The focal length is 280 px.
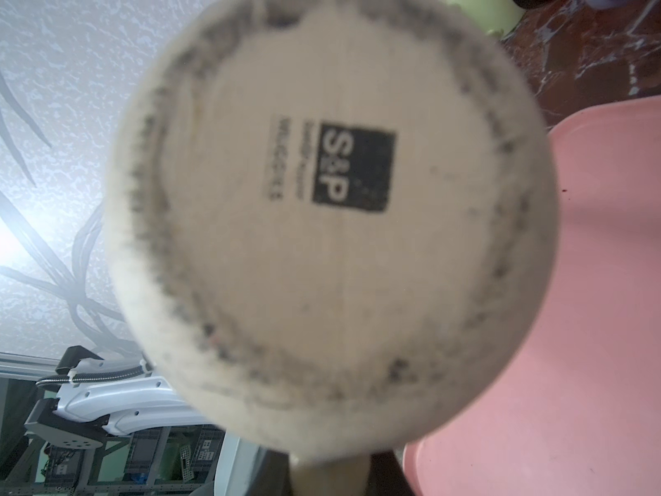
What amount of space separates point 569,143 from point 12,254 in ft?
3.03

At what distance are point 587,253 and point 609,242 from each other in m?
0.01

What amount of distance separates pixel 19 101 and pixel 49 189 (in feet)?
0.49

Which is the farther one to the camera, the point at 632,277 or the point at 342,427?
the point at 632,277

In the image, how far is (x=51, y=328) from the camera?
619 millimetres

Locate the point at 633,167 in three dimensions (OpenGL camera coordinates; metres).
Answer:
(0.224, 0.056, -0.211)

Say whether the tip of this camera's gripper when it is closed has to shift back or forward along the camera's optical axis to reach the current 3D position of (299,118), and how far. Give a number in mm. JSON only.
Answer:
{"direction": "back", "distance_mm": 41}

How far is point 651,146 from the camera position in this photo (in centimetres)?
20.6

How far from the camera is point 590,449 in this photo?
0.19 metres

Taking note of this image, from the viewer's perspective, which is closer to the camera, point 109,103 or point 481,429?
point 481,429

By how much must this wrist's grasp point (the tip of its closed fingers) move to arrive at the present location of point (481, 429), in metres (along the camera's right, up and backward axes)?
(0.140, -0.103, -0.162)

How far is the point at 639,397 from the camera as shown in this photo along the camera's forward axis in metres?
0.18

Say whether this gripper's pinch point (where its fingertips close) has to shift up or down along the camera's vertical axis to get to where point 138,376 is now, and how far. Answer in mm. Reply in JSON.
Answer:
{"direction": "down", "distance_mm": 101}

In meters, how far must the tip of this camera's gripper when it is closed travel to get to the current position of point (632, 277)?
0.23

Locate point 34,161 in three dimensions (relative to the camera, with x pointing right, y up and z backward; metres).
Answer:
(-0.570, 0.156, -0.526)

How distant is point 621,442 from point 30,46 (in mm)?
891

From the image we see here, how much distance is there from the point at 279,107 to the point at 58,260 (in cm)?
78.5

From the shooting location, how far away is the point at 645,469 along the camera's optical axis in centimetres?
16.7

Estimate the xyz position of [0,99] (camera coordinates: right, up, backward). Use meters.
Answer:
(-0.590, 0.249, -0.488)

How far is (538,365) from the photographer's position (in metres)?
0.23

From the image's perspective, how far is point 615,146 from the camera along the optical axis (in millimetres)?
225

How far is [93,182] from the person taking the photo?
56.6 cm

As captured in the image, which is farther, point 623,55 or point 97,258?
point 97,258

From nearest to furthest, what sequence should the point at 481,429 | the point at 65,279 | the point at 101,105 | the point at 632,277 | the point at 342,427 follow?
the point at 342,427 → the point at 632,277 → the point at 481,429 → the point at 101,105 → the point at 65,279

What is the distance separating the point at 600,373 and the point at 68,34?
84.2cm

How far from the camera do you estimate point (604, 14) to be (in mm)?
264

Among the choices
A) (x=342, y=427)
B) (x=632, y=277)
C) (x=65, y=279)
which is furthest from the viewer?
(x=65, y=279)
